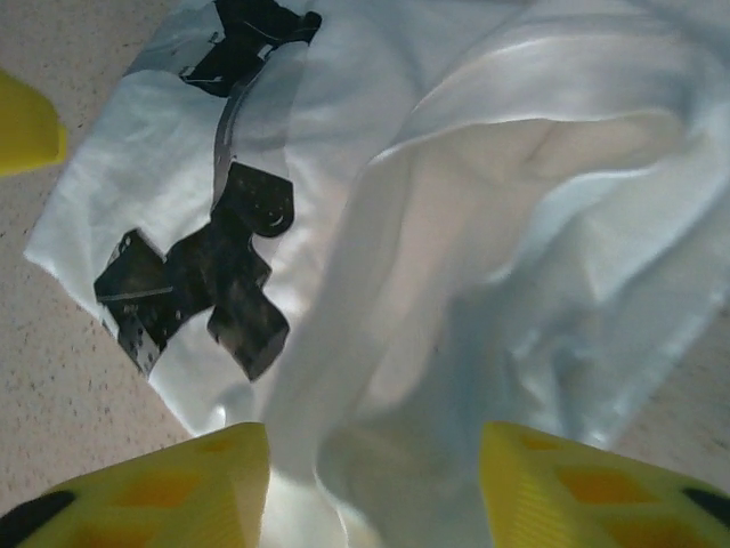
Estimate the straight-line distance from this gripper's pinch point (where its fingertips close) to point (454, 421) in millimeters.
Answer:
80

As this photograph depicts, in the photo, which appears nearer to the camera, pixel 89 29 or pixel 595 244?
pixel 595 244

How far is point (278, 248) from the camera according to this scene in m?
0.185

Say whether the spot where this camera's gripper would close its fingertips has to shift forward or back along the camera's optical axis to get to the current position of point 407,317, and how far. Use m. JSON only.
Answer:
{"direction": "forward", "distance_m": 0.085}

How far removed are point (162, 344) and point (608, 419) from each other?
188mm

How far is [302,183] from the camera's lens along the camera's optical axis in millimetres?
181

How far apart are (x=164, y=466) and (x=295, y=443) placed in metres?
0.121

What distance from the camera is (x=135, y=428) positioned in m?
0.231

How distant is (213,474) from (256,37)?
215 millimetres

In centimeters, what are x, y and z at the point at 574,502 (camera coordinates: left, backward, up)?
(-2.9, -6.1, -3.1)

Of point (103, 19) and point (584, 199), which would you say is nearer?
point (584, 199)

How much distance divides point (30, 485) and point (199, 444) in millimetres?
254

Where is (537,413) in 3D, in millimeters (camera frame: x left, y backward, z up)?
(-61, -158, -48)

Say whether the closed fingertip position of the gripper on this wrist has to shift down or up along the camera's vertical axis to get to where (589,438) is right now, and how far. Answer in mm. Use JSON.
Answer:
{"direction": "down", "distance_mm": 20}

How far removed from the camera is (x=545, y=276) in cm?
16.8

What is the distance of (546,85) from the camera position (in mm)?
125

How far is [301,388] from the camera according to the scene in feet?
0.623

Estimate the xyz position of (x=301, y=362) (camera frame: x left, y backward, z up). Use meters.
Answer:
(0.027, -0.186, -0.035)

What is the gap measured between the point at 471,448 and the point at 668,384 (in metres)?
0.069

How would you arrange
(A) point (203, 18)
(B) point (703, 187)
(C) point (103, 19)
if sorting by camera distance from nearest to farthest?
1. (B) point (703, 187)
2. (A) point (203, 18)
3. (C) point (103, 19)

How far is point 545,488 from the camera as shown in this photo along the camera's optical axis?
0.064 metres

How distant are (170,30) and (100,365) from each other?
18.8 cm

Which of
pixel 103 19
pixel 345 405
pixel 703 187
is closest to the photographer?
pixel 703 187

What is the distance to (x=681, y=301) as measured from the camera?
15.0cm

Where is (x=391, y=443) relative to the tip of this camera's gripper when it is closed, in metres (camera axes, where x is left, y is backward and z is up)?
(-0.008, -0.076, -0.028)

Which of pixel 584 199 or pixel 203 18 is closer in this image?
pixel 584 199

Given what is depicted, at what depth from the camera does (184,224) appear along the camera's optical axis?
21.1 cm
